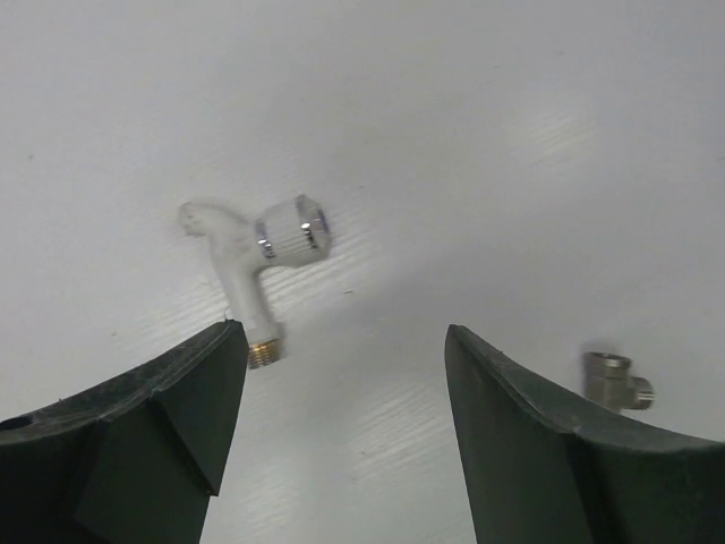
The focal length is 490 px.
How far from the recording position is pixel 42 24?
1.017 ft

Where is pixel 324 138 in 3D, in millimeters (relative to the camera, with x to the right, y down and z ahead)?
(-24, -84, 313)

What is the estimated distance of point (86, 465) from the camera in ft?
0.215

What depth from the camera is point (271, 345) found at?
0.958 feet

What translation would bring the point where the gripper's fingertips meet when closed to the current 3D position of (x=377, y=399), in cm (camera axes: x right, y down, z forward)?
(1.5, 6.2, 15.9)

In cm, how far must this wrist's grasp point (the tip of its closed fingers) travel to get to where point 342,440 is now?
18.1

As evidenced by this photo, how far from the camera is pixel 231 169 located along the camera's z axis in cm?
31.0

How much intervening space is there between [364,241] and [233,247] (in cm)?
8.0

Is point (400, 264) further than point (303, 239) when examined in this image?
Yes

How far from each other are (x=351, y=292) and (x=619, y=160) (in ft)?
0.632

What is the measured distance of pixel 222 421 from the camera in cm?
13.1

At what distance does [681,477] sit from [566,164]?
0.303 metres

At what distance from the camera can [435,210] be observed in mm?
313

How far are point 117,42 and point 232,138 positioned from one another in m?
0.097

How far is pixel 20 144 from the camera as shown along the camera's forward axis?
1.007ft

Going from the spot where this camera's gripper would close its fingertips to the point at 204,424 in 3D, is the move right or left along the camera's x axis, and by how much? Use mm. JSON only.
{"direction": "left", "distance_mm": 31}

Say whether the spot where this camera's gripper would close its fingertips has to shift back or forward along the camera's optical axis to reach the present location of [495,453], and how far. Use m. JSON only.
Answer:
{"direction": "back", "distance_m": 0.056}

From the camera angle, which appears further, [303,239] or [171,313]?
[171,313]

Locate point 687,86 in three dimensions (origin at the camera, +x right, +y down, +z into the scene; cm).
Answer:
(21.2, -12.1, 32.1)

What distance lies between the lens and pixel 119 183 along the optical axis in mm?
308

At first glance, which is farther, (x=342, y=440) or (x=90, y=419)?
(x=342, y=440)

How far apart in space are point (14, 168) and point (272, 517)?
0.274m

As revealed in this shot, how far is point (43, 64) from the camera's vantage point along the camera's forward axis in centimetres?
30.9

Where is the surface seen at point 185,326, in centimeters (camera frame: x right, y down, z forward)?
(-11.1, 3.4, 30.6)

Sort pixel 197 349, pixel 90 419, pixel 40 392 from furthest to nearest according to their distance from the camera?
pixel 40 392 → pixel 197 349 → pixel 90 419

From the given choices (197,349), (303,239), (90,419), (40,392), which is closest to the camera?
(90,419)

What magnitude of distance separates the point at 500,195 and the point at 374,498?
0.680ft
